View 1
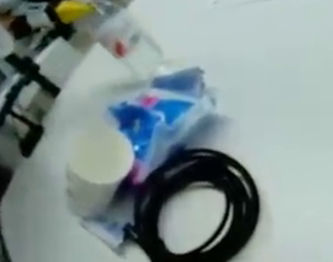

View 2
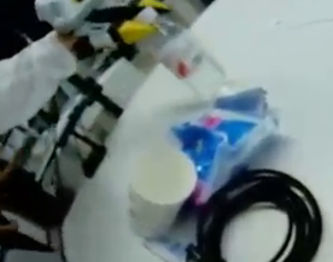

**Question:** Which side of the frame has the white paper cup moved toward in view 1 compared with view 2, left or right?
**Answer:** left

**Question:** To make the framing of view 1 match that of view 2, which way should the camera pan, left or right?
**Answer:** left

